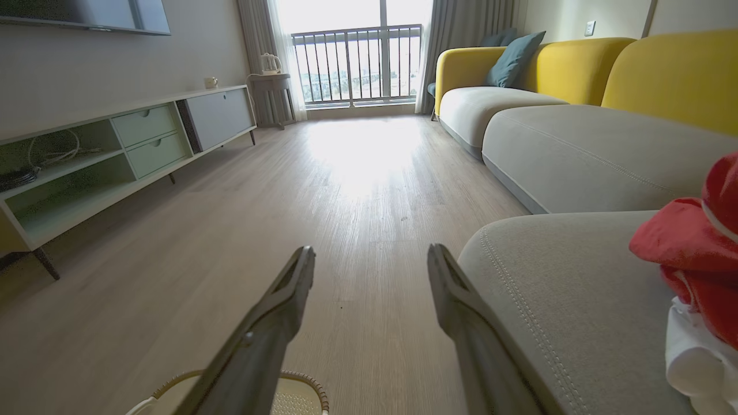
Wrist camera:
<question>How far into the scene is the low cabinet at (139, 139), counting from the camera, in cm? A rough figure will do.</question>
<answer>Looks like 137 cm.</answer>
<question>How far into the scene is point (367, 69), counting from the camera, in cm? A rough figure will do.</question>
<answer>Looks like 350 cm.</answer>
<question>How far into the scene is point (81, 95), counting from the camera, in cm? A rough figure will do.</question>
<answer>Looks like 142 cm.</answer>
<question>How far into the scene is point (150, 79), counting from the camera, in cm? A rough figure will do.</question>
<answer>Looks like 185 cm.</answer>
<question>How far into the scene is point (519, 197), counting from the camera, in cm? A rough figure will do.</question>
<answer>Looks like 120 cm.</answer>
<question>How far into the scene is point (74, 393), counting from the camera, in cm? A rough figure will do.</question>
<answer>Looks like 62 cm.</answer>
